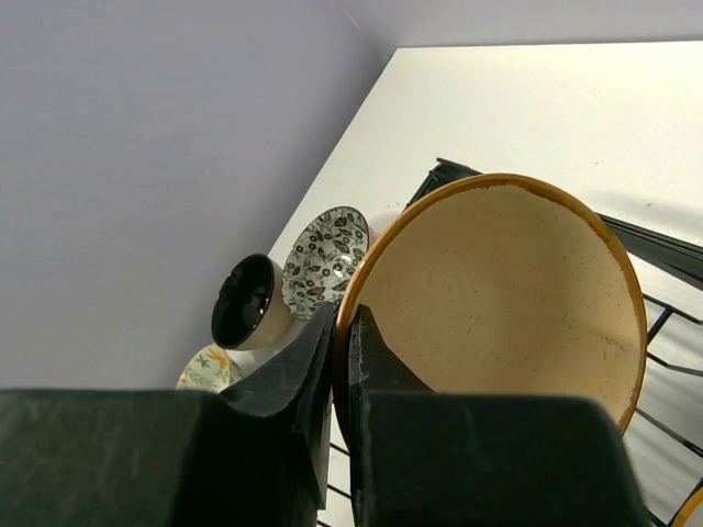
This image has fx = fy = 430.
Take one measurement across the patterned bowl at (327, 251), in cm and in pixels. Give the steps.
Real size ≈ 11.7 cm
Edges: (293, 316), (352, 209)
Apparent size = √((352 − 293)² + (316 − 209)²) = 122 px
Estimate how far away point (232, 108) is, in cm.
55.4
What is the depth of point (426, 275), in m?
0.145
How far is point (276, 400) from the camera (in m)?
0.070
